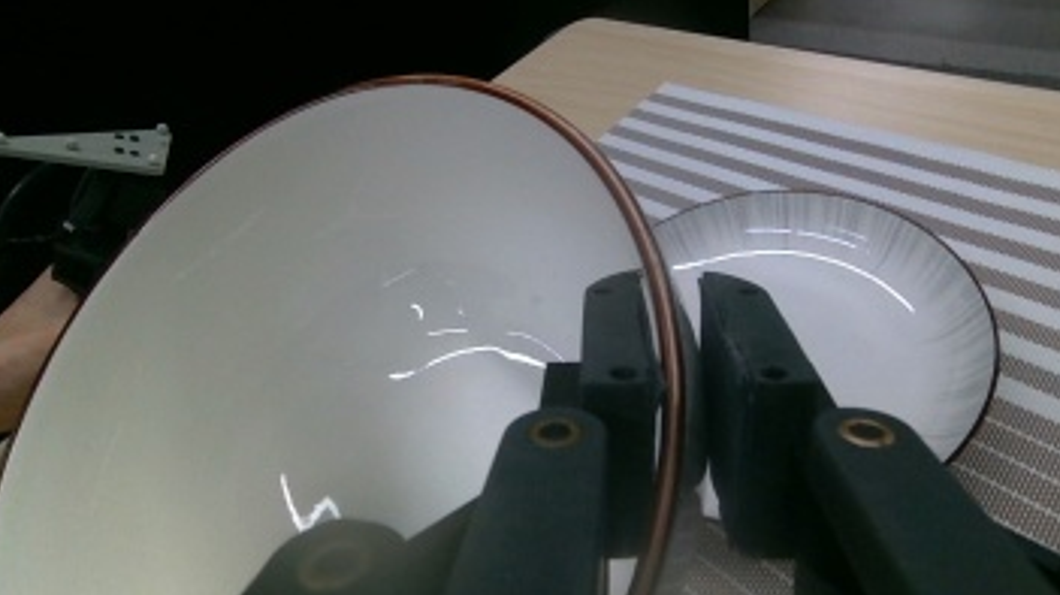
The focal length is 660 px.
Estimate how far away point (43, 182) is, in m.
0.354
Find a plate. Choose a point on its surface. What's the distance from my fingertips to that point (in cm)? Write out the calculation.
Where the fingertips would meet: at (663, 323), depth ~ 11.2 cm
Plate: at (877, 294), depth ~ 30.9 cm
Ahead = object depth - fingertip depth = 30.9 - 11.2 = 19.7 cm
Right of the fingertips ~ 11.7 cm
Down from the fingertips ~ -0.2 cm
Straight-line distance = sqrt(ahead**2 + right**2 + down**2) = sqrt(19.7**2 + 11.7**2 + (-0.2)**2) = 22.9 cm
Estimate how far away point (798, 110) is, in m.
0.443
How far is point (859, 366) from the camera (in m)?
0.291
